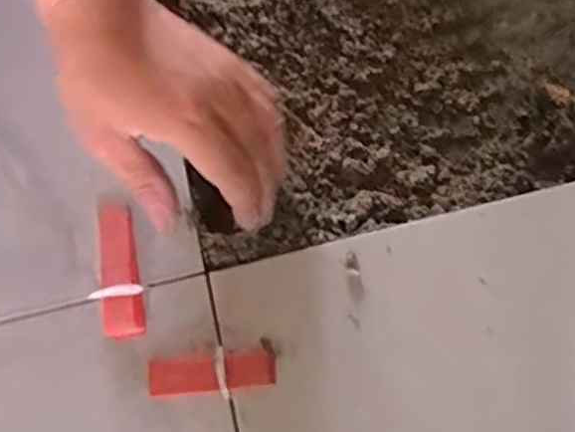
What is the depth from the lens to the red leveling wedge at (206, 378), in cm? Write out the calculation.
Edges: (147, 379), (274, 364)
True size parallel to the image plane ≈ 7.4 cm
Size in pixels = √((274 - 147)² + (379 - 364)²) = 128 px
Focal length ≈ 670 px
Depth = focal length · true size / size in pixels = 670 · 7.4 / 128 = 38.7 cm
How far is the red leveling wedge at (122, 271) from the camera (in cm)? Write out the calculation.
Edges: (109, 200), (124, 338)
True size parallel to the image plane ≈ 8.4 cm
Size in pixels = √((124 - 109)² + (338 - 200)²) = 139 px
Depth = focal length · true size / size in pixels = 670 · 8.4 / 139 = 40.5 cm
